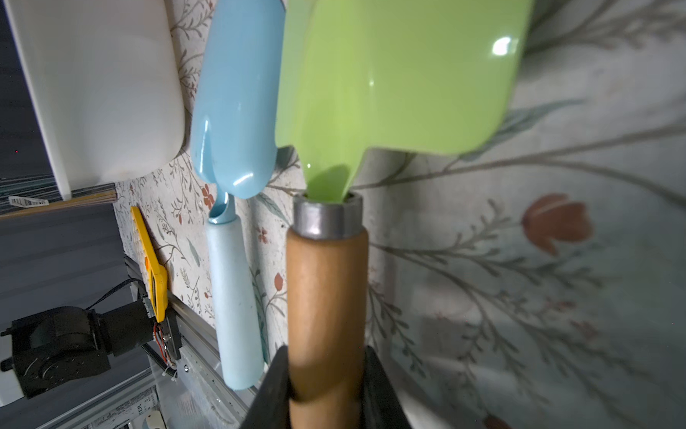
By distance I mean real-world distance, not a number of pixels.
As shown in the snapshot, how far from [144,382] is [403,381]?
0.858 meters

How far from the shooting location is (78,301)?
0.534 metres

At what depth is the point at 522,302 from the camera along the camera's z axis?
2.64 inches

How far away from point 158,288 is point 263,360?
0.209m

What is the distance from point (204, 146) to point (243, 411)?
8.74 inches

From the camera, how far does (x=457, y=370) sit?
0.271ft

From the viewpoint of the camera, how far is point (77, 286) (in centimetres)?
53.2

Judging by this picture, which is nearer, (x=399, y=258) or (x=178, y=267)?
(x=399, y=258)

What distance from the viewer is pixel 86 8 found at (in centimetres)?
12.1

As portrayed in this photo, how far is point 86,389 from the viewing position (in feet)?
1.917

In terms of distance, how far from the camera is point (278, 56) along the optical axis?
3.96 inches

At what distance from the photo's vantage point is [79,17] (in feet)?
0.389

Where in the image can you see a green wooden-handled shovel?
(395, 68)

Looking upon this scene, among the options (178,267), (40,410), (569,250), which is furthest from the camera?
(40,410)

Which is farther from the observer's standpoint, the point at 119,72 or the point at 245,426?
the point at 119,72

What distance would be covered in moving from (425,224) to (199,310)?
0.257 metres

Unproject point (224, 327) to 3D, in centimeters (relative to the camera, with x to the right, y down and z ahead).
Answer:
(-6.8, 6.0, 14.4)

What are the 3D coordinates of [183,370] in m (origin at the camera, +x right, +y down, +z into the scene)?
(-0.222, 0.201, 0.345)
